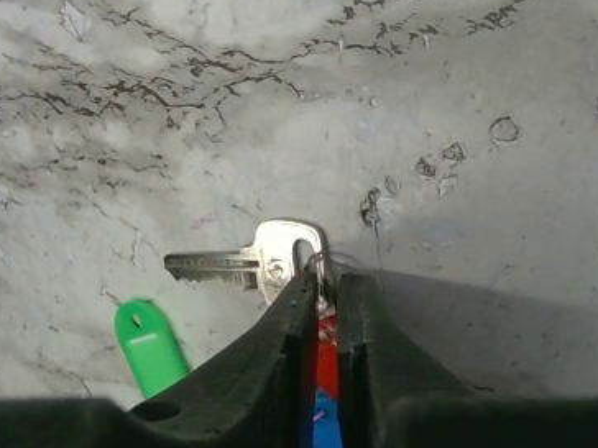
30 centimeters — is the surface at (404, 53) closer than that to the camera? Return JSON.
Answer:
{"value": true}
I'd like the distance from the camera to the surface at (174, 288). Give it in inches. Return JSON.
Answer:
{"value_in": 7.3}
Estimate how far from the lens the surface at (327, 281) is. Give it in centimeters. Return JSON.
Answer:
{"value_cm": 15.7}
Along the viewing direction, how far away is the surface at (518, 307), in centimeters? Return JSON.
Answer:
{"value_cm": 13.4}
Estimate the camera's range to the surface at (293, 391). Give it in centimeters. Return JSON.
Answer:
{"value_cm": 8.2}
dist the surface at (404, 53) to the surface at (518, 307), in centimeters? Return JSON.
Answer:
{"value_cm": 5.9}
